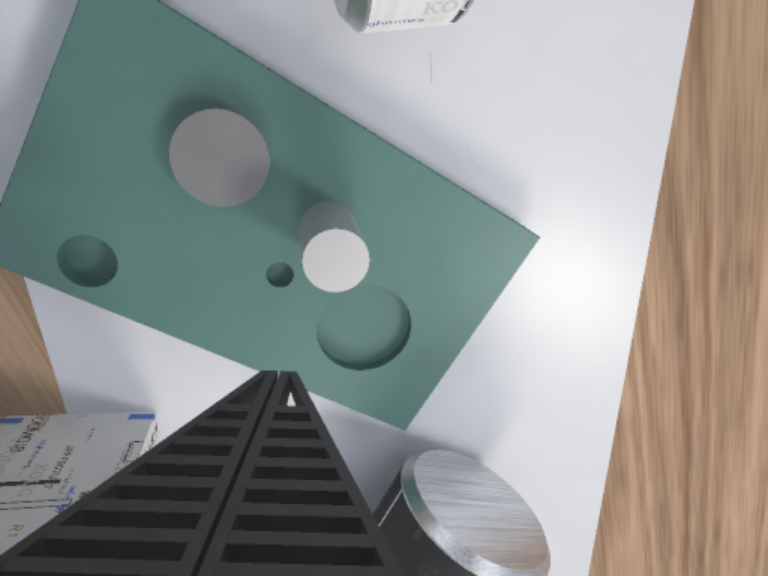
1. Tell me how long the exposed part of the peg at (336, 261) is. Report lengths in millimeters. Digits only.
36
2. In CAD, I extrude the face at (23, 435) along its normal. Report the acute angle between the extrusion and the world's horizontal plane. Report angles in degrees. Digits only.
0
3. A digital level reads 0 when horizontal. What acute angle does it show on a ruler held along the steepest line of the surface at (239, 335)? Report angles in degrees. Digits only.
0
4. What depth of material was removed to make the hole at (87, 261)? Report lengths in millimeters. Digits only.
8
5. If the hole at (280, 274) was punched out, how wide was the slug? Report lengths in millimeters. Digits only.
10
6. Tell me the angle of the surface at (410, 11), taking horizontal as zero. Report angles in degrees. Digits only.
69
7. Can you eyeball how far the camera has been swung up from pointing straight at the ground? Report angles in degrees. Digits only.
25
